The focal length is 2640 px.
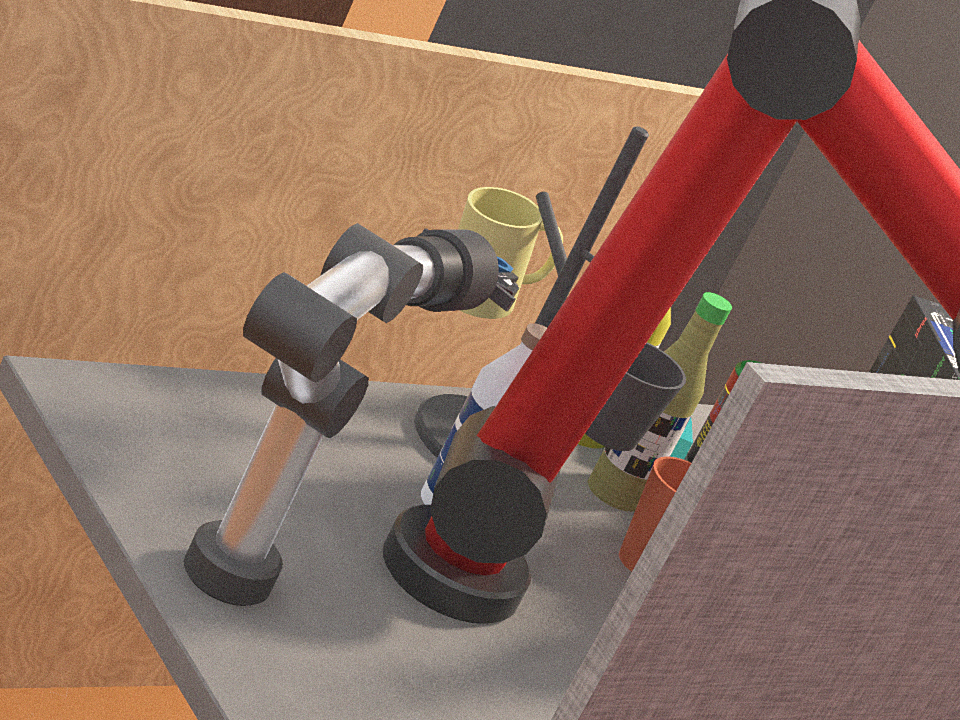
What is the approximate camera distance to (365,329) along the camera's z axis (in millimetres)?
2897

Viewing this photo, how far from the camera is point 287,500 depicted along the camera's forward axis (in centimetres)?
213.9

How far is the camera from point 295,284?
6.485 feet

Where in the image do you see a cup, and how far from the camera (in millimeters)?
(637, 400), 2398 millimeters

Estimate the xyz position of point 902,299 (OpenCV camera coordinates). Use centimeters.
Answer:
(57.4, -8.2, 358.7)

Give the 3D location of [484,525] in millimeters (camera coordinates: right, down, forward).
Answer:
(4, 141, 2253)

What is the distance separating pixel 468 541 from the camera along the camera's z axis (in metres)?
2.26

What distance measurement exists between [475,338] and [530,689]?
0.81 metres

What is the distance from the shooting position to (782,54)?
204.5cm

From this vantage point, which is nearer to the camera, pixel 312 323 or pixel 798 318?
pixel 312 323

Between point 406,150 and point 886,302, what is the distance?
103.1cm

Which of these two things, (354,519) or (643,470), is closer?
(354,519)

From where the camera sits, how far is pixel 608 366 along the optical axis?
2.20 meters

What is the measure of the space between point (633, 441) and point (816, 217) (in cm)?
103.7

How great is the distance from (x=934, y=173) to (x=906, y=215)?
39 mm

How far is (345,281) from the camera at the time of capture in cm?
206.1

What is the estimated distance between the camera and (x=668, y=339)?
3461 millimetres

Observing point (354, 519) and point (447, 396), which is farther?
point (447, 396)
